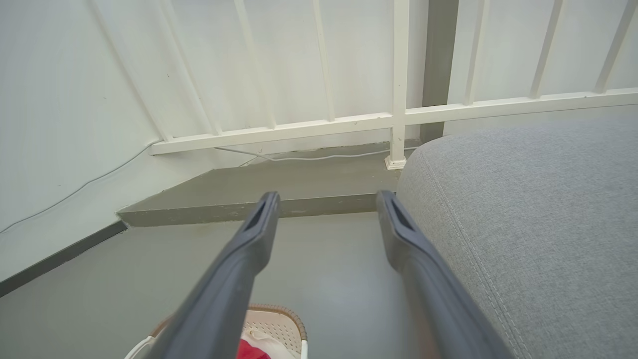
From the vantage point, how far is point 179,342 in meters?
0.051

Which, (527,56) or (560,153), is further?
(527,56)

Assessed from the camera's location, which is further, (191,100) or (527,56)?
(191,100)

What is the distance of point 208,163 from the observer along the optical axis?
1.011m

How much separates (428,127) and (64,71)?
3.806ft

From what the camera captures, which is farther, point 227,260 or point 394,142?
point 394,142

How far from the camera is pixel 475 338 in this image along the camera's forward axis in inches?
2.03

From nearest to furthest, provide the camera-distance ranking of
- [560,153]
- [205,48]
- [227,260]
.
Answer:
[227,260]
[560,153]
[205,48]

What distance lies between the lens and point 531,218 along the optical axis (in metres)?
0.241

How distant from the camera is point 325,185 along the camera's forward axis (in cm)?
79.6

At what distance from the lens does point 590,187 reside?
0.244 m

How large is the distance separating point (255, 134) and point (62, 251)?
776 mm

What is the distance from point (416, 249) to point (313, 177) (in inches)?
30.53

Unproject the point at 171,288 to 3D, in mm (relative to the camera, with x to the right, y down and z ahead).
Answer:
(-399, 300, 645)

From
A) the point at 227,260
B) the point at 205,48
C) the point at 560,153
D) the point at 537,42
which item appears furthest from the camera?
the point at 205,48

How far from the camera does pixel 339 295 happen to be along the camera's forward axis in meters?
0.557

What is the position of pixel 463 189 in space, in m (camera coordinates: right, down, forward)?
(0.186, 0.015, 0.312)

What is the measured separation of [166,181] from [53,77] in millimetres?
448

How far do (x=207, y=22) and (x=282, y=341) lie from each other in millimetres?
968

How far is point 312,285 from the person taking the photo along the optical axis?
589 mm

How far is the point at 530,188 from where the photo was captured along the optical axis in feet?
0.884

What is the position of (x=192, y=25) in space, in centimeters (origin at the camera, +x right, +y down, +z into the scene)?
(-43.3, -52.5, 81.6)

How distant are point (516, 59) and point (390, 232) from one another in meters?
0.863
